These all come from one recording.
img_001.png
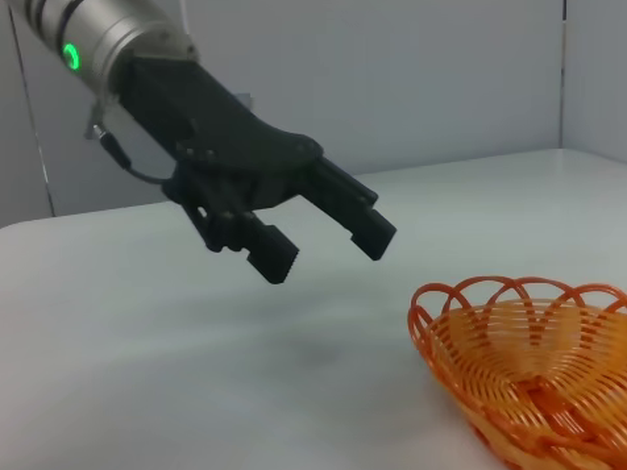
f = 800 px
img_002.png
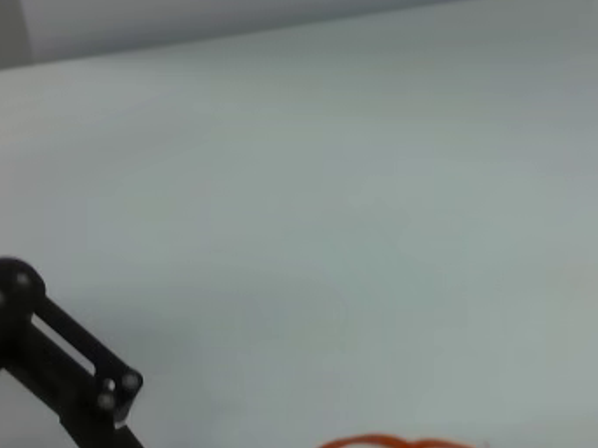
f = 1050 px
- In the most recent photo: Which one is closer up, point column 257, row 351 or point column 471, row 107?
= point column 257, row 351
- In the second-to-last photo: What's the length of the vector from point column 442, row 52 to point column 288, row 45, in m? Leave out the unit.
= 0.163
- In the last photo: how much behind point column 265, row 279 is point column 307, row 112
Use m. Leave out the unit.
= 0.140
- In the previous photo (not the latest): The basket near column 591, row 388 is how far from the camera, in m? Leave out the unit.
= 0.356
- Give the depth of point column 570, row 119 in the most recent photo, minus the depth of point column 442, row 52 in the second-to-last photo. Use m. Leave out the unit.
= -0.272
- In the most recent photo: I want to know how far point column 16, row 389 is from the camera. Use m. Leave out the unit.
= 0.406
